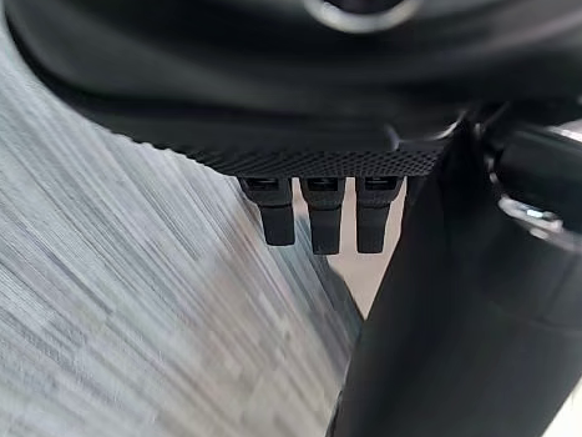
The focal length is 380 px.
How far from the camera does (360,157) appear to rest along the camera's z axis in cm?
8.4

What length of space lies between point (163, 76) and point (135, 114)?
0.035ft

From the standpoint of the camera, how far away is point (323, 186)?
0.489 feet

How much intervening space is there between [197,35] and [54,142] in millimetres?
741

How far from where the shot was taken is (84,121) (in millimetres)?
726

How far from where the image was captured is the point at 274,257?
3.868 feet

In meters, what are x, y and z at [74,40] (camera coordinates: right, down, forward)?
(-0.029, -0.024, 0.058)

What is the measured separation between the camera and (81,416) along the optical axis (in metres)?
0.709

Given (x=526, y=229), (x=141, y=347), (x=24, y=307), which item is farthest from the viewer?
(x=141, y=347)

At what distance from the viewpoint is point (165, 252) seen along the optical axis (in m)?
0.856

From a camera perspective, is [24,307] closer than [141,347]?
Yes

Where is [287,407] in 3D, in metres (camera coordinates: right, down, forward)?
(-0.012, 0.616, 1.206)

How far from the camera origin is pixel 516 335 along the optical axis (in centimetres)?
5.2

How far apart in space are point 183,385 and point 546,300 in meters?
0.955

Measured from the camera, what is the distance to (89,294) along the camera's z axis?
72.6 centimetres

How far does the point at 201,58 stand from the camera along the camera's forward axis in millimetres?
56

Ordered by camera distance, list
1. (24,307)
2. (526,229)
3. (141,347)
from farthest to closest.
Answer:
(141,347)
(24,307)
(526,229)

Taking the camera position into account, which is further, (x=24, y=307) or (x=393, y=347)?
(x=24, y=307)

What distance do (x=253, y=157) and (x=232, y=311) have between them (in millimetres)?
978

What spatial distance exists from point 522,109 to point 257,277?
107.2cm

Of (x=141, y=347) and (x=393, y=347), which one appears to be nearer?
(x=393, y=347)

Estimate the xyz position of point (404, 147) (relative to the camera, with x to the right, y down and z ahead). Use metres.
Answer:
(0.024, -0.015, 0.079)

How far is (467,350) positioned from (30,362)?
0.772m
